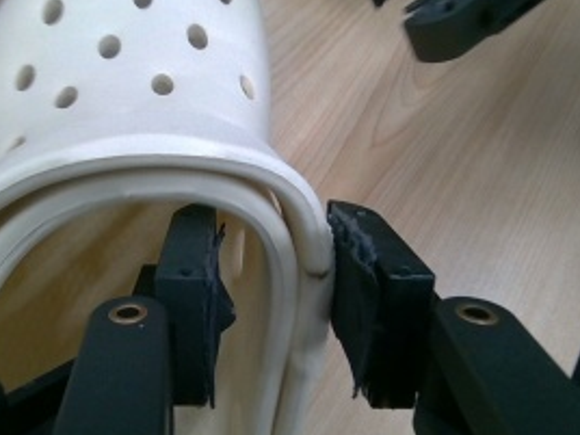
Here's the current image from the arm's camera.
nearer to lens (pixel (312, 180) / pixel (442, 362)): pixel (442, 362)
est. distance pixel (176, 267) to pixel (336, 288): 4cm
closest between pixel (96, 368) and pixel (304, 70): pixel (96, 368)
pixel (202, 267) z distance from camera: 8cm
